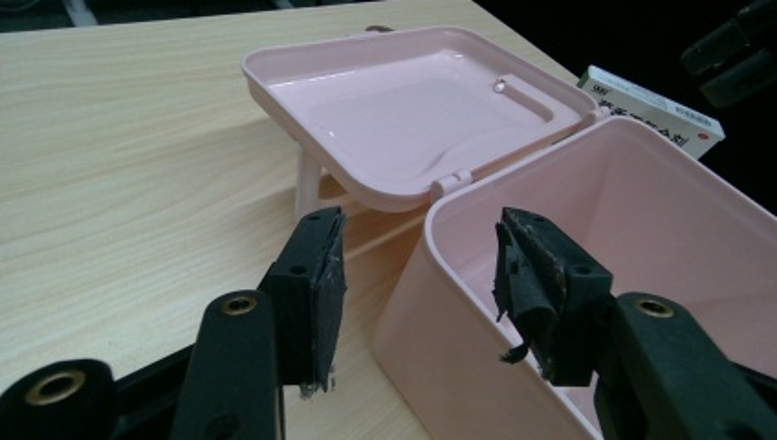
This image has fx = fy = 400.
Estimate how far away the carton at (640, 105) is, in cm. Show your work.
Real size ≈ 14.5 cm
Edge pixels: (581, 76), (715, 144)
Apparent size = √((715 - 581)² + (144 - 76)²) = 150 px
Distance from the camera = focal length × real size / apparent size = 400 × 14.5 / 150 = 38.7 cm
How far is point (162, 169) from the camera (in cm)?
30.5
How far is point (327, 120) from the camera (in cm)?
25.0
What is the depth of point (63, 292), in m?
0.233
